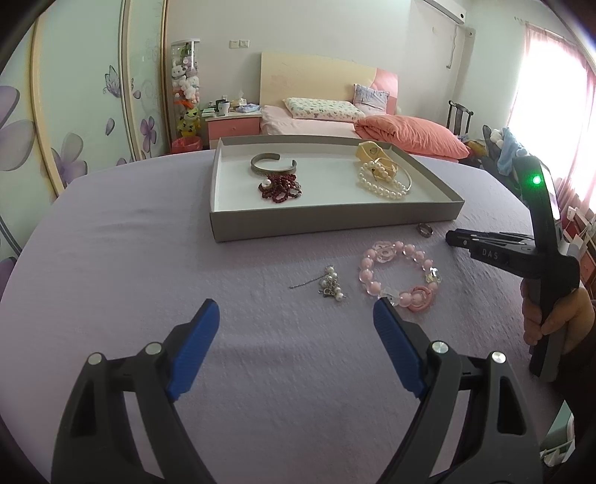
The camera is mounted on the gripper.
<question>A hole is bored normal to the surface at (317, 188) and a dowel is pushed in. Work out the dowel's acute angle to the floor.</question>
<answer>89 degrees</answer>
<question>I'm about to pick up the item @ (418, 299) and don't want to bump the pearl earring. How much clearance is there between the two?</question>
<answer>19 millimeters</answer>
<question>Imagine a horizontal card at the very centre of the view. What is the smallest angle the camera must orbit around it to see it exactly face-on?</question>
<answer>46 degrees</answer>
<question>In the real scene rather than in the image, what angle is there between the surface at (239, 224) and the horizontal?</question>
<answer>89 degrees</answer>
